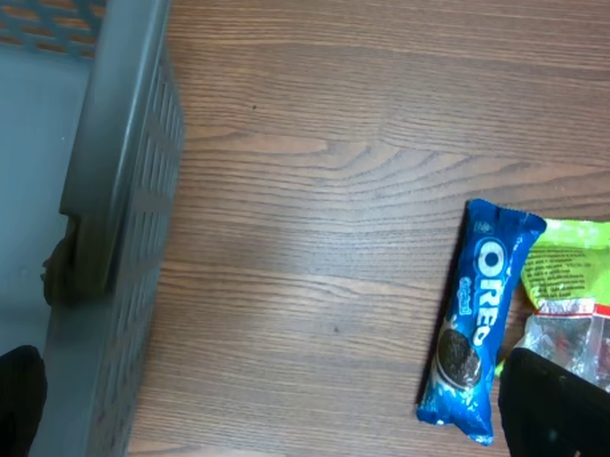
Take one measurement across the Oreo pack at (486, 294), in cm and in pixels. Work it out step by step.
Real size ≈ 18.8 cm
Edge pixels: (454, 424), (508, 210)
Apparent size = √((508 − 454)² + (424 − 210)²) = 221 px
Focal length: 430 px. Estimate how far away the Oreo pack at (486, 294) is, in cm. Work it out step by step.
Depth = focal length × real size ÷ apparent size = 430 × 18.8 ÷ 221 = 36.6 cm
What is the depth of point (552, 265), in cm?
36.7
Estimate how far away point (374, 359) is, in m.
0.390
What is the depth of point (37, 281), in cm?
38.0
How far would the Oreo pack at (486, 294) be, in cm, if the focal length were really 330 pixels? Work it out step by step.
Depth = focal length × real size ÷ apparent size = 330 × 18.8 ÷ 221 = 28.1 cm
